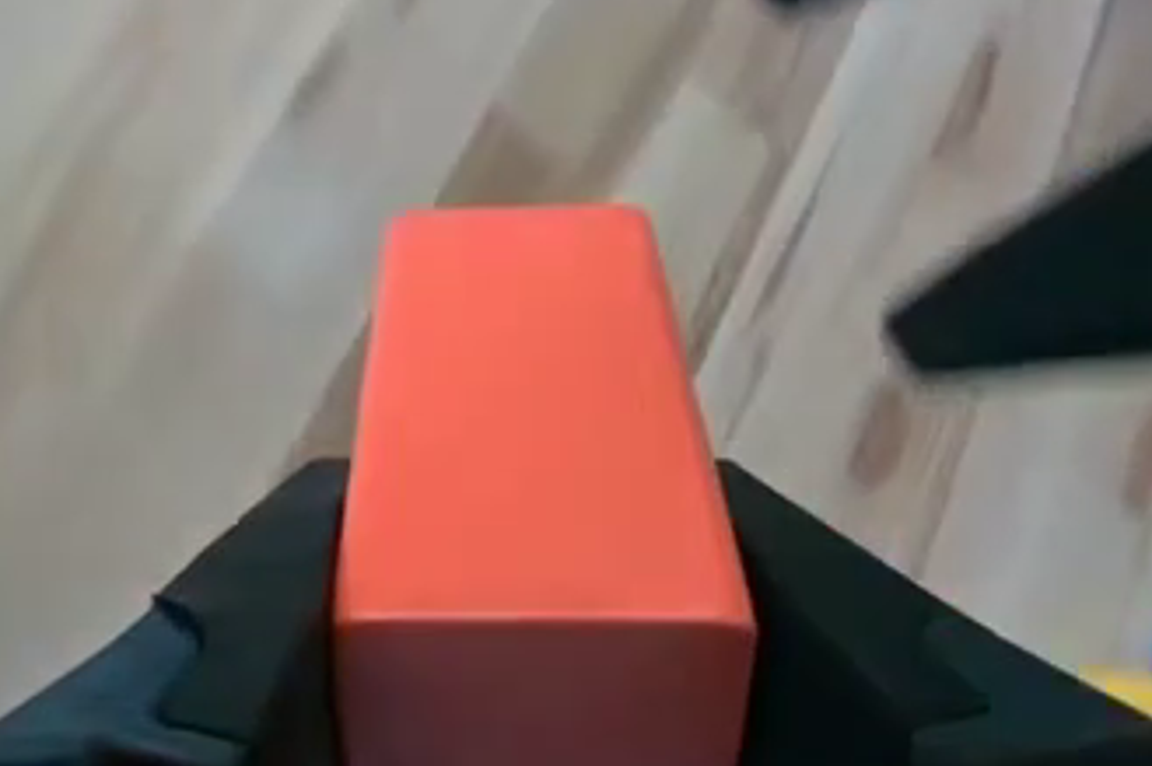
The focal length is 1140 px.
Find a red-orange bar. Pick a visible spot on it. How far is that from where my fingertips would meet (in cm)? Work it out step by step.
Where the fingertips would meet: at (519, 523), depth ≈ 11.0 cm
Red-orange bar: at (540, 592), depth ≈ 7.9 cm
Ahead = object depth - fingertip depth = 7.9 - 11.0 = -3.1 cm
Right of the fingertips ≈ -0.1 cm
Down from the fingertips ≈ 0.0 cm
Total distance = √(ahead² + right² + down²) = √((-3.1)² + (-0.1)² + 0.0²) = 3.1 cm
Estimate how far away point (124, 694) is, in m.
0.063
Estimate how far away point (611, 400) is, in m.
0.095
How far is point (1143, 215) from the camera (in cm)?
12.1
